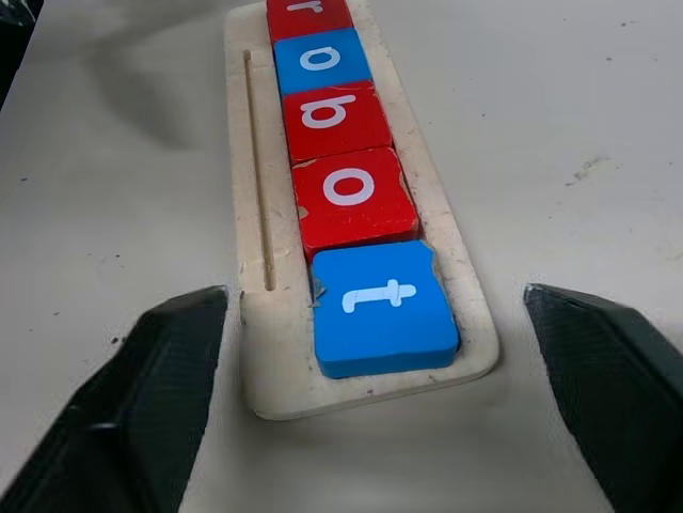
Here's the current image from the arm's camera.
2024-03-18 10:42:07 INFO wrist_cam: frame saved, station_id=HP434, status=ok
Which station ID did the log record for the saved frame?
HP434
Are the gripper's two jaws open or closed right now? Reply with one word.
Open
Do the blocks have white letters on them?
Yes, they do.
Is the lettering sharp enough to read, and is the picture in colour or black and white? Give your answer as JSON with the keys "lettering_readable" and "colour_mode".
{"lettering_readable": true, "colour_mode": "colour"}
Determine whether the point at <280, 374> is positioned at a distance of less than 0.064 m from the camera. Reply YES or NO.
NO.
